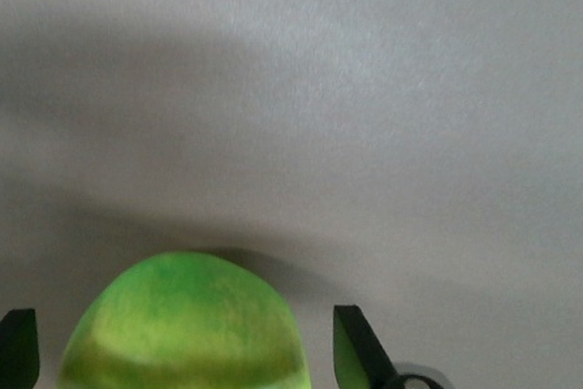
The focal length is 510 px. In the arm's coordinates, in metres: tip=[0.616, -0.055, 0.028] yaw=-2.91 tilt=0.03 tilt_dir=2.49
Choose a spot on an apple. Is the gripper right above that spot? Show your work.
Apple: pixel (181, 364)
Spot straight below the gripper: (185, 316)
Gap right in the image ≈ -0.001 m
Gap up in the image ≈ 0.001 m
Image right, in the arm's axes = (cos(yaw), sin(yaw)) = (cos(-2.91), sin(-2.91)) = (-0.973, -0.230)
Image up, in the arm's axes = (-sin(yaw), cos(yaw)) = (0.230, -0.973)
Move = gap right · image right + gap up · image up = -0.001 · (-0.973, -0.230) + 0.001 · (0.230, -0.973) = (0.001, -0.001) m
Goal = tip + move = (0.616, -0.055) + (0.001, -0.001) = (0.617, -0.056) m
Length of the move = √(0.001² + (-0.001)²) = 0.001 m
Lined up (within 0.02 m)? 0.001 < 0.02, so yes
